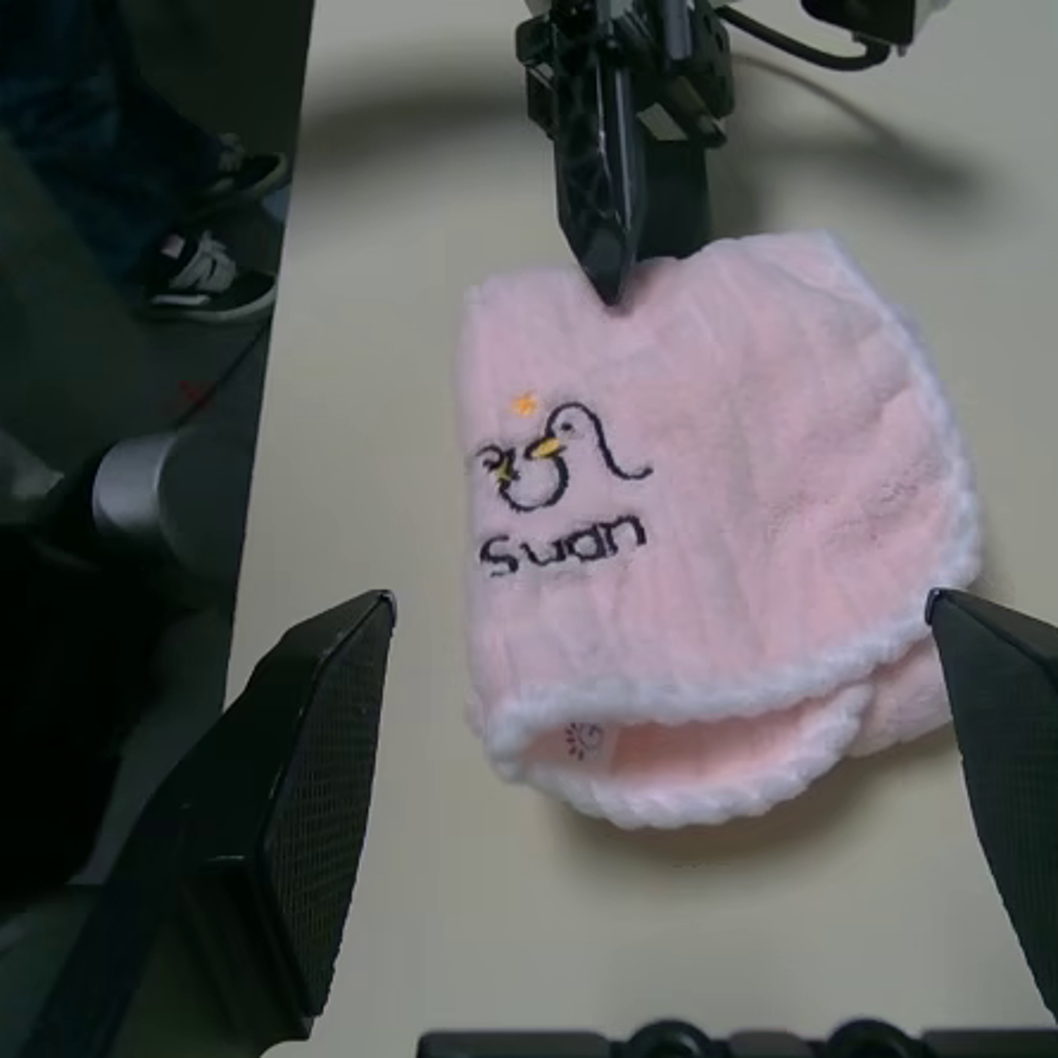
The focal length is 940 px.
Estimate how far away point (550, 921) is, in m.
0.234
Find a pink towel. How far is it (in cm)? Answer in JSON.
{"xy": [721, 481], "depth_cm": 24.2}
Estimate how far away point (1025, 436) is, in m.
0.269
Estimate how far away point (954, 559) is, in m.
0.229
